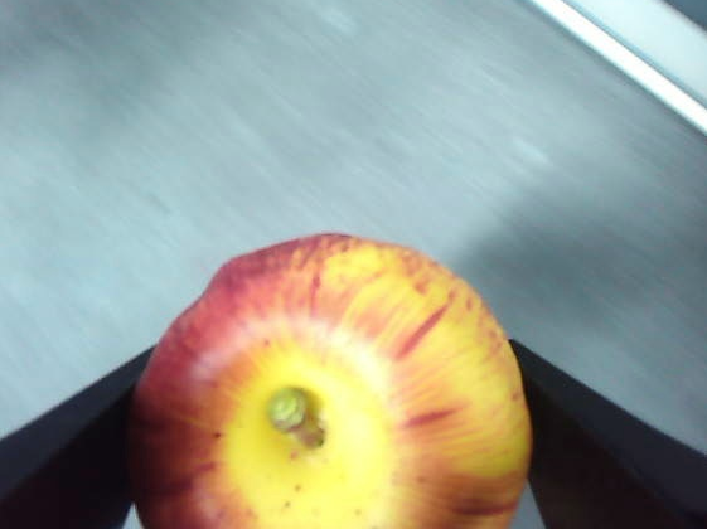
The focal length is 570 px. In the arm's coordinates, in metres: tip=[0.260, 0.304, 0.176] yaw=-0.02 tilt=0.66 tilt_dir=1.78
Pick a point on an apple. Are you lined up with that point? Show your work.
Apple: at (332, 387)
Going straight down, the gripper lands at: (336, 361)
Error right in the picture ≈ 0.005 m
Error up in the picture ≈ -0.005 m
Picture right, in the arm's axes = (cos(yaw), sin(yaw)) = (cos(-0.02), sin(-0.02)) = (1.000, -0.020)
Picture up, in the arm's axes = (-sin(yaw), cos(yaw)) = (0.020, 1.000)
Move = error right · picture right + error up · picture up = 0.005 · (1.000, -0.020) + (-0.005) · (0.020, 1.000) = (0.005, -0.005) m
Goal = tip + move = (0.260, 0.304) + (0.005, -0.005) = (0.265, 0.299) m
Distance to move = √(0.005² + (-0.005)²) = 0.007 m
Lined up (within 0.02 m)? 0.007 < 0.02, so yes
